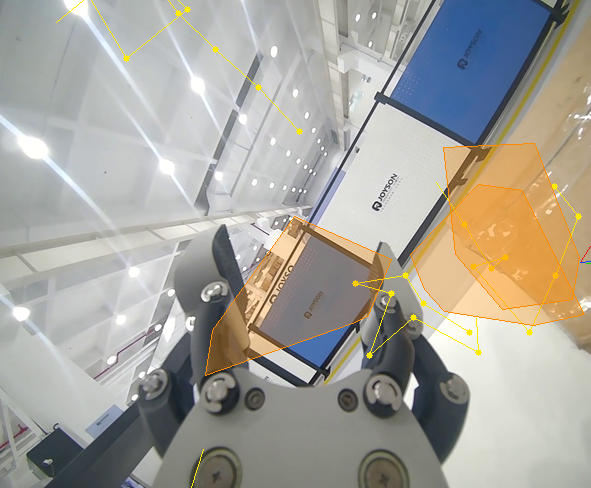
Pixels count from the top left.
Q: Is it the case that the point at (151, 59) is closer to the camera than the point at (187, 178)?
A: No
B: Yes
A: B
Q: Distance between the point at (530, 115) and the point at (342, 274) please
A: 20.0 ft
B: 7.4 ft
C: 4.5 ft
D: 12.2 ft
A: B
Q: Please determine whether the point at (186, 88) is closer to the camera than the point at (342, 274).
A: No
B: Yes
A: A
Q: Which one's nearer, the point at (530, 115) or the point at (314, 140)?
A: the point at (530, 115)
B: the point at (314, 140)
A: A
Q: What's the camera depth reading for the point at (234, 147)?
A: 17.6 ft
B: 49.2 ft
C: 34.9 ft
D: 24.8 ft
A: C
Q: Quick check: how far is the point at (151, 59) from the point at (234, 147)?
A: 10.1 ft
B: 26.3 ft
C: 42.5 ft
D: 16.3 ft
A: D
